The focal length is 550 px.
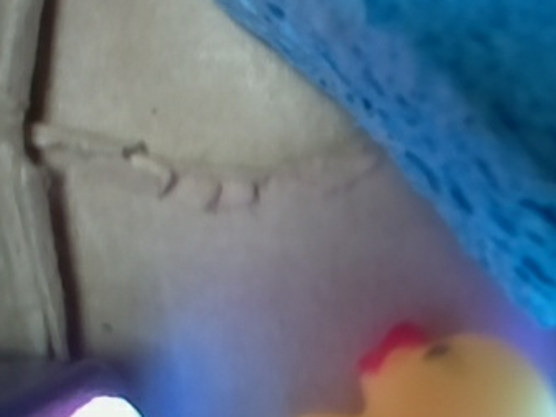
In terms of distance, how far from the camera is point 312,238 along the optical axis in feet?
0.210

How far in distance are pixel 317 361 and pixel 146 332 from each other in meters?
0.022

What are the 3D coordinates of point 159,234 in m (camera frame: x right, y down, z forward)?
(-0.015, 0.003, 0.068)

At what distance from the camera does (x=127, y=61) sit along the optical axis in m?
0.067

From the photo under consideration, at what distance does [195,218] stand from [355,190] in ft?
0.064

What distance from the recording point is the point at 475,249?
60 millimetres

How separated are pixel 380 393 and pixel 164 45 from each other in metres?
0.048

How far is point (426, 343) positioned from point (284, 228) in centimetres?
2.1

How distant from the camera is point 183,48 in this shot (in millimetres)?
65

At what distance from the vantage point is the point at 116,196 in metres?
0.069

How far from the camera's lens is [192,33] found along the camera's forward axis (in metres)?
0.065

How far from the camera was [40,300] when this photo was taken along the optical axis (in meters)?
0.071

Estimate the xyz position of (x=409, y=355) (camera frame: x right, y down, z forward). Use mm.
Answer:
(15, 17, 62)

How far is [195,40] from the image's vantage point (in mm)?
65

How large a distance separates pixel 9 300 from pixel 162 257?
0.022m

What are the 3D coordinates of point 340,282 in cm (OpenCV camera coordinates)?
(0.7, 0.9, 6.4)

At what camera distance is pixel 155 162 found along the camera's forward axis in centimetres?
6.7

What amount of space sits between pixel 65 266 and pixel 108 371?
14 millimetres
